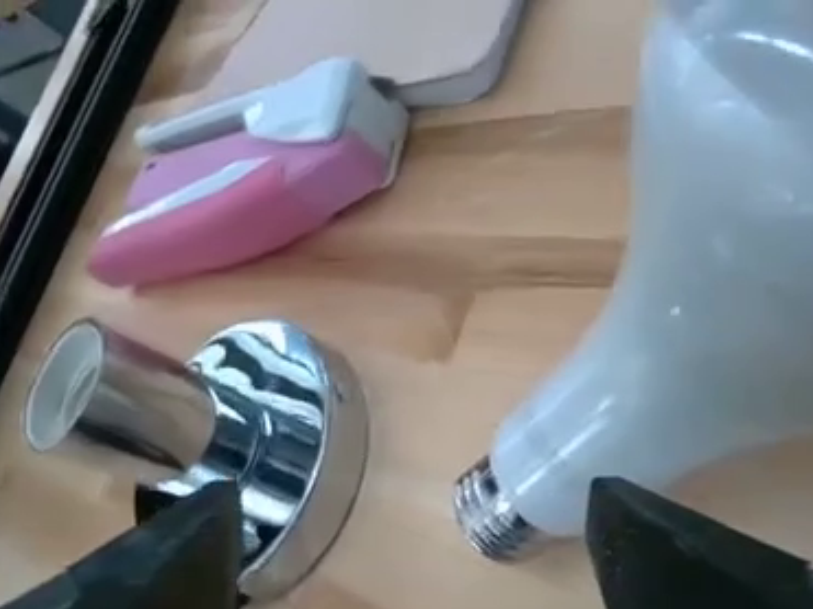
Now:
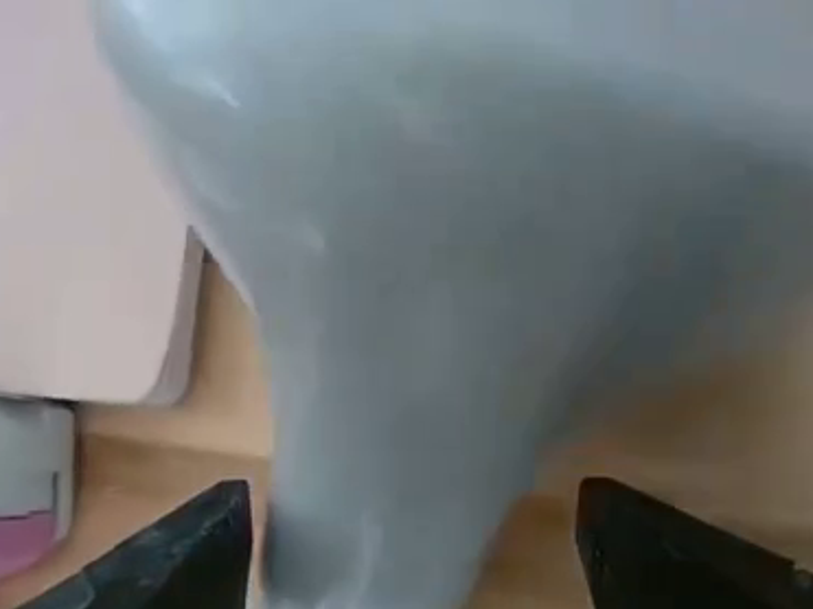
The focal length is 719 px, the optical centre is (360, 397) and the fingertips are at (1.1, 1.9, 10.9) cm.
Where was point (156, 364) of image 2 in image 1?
[485, 46]
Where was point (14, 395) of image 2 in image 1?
[382, 78]
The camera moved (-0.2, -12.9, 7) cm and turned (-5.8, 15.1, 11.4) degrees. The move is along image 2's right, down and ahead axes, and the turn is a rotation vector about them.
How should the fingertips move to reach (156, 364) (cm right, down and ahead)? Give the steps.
Match in image 1: (485, 46)
Lens distortion: small
Corrected for the turn = (485, 46) rotated by (5.8, -15.1, -11.4) degrees = (213, -50)
Disparity in y = -50 − 364 = -414 px
Pixels from centre = -50 − 397 = -447 px
Depth = (focal length × move down − pixels from centre × move ahead) ÷ disparity = (719 × (-12.9) − (-447) × 7) ÷ (-414) = (-9275.1 − (-3129)) ÷ (-414) = -6146.1 ÷ (-414) = 14.8 cm
Right of the camera = (x − centre x) × depth ÷ focal length = (156 − 360) × 14.8 ÷ 719 = -4.2 cm
Down from the camera = (y − centre y) × depth ÷ focal length = (364 − 397) × 14.8 ÷ 719 = -0.7 cm
From the fingertips = (right, down, depth) − fingertips = (-4.2, -0.7, 14.8) − (1.1, 1.9, 10.9) = (-5.3, -2.6, 3.9) cm
Would the fingertips close on that exact spot? no
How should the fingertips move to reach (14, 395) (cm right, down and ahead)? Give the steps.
Match in image 1: (382, 78)
Lens distortion: small
Corrected for the turn = (382, 78) rotated by (5.8, -15.1, -11.4) degrees = (108, -7)
Disparity in y = -7 − 395 = -402 px
Pixels from centre = -7 − 397 = -404 px
Depth = (focal length × move down − pixels from centre × move ahead) ÷ disparity = (719 × (-12.9) − (-404) × 7) ÷ (-402) = (-9275.1 − (-2828)) ÷ (-402) = -6447.1 ÷ (-402) = 16.0 cm
Right of the camera = (x − centre x) × depth ÷ focal length = (14 − 360) × 16.0 ÷ 719 = -7.7 cm
Down from the camera = (y − centre y) × depth ÷ focal length = (395 − 397) × 16.0 ÷ 719 = 0.0 cm
From the fingertips = (right, down, depth) − fingertips = (-7.7, 0.0, 16.0) − (1.1, 1.9, 10.9) = (-8.8, -1.9, 5.1) cm
Would the fingertips close on that exact spot? no
